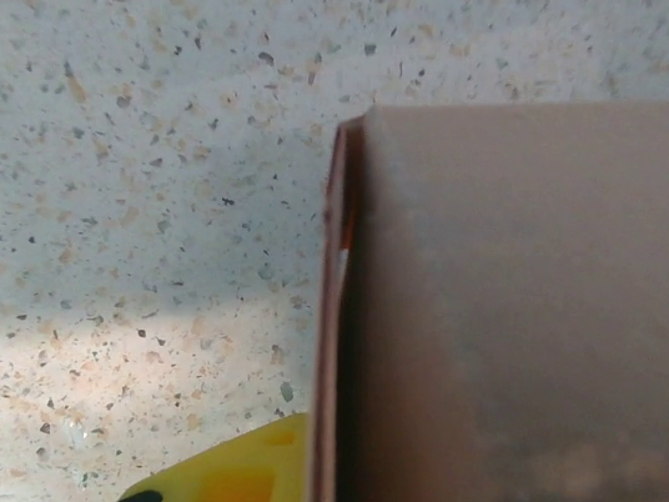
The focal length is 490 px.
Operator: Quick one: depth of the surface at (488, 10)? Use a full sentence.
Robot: From where the picture was taken, the surface at (488, 10) is about 124 mm away.
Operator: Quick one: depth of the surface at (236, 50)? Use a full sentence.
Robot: From where the picture was taken, the surface at (236, 50) is about 118 mm away.
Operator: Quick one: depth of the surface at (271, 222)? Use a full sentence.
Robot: From where the picture was taken, the surface at (271, 222) is about 125 mm away.
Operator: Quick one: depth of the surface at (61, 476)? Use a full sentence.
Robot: From where the picture was taken, the surface at (61, 476) is about 128 mm away.
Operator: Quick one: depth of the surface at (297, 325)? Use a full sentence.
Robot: From where the picture was taken, the surface at (297, 325) is about 130 mm away.
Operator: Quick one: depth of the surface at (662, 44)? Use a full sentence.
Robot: From where the picture was taken, the surface at (662, 44) is about 132 mm away.
